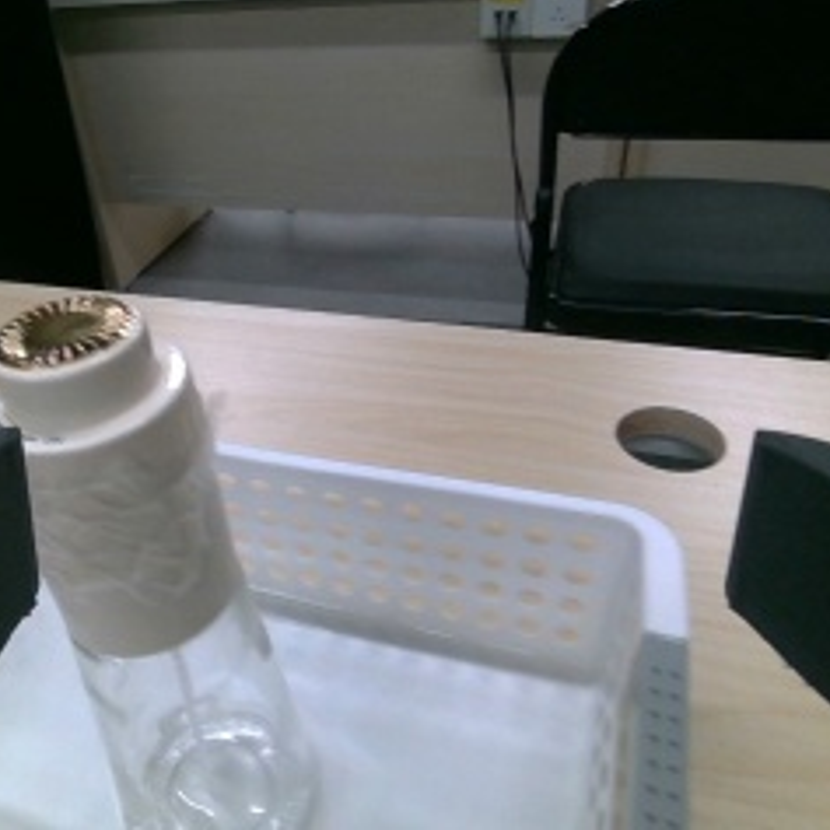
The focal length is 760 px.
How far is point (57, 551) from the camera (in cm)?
15.4
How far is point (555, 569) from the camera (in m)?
0.25
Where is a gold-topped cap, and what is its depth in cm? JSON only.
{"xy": [68, 330], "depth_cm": 14.9}
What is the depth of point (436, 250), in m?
1.81
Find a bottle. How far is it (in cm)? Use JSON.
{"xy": [92, 390], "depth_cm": 14.1}
